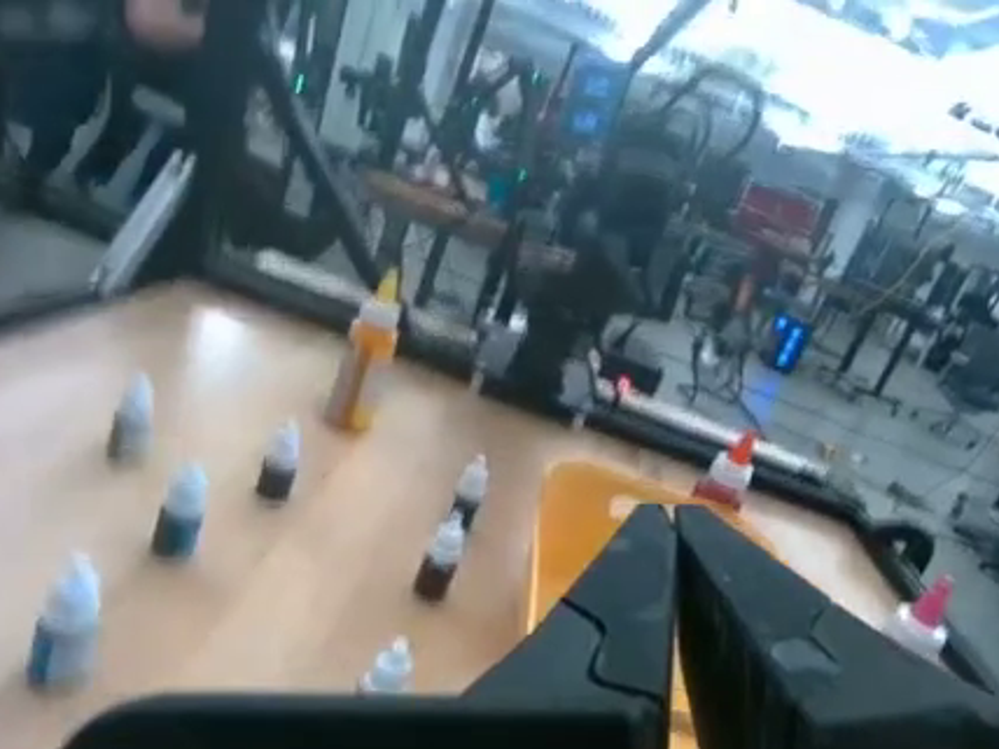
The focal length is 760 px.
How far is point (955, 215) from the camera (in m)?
4.187
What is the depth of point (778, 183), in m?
4.125
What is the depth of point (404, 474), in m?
0.531
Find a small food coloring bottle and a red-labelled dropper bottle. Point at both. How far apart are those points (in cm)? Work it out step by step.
Small food coloring bottle: pixel (61, 654), depth: about 27.3 cm
Red-labelled dropper bottle: pixel (918, 621), depth: about 38.6 cm
Offset across the image: about 36.1 cm
Depth offset = 38.6 - 27.3 = 11.3 cm
Distance = sqrt(offset across the image^2 + depth offset^2) = sqrt(36.1^2 + 11.3^2) = 37.8 cm
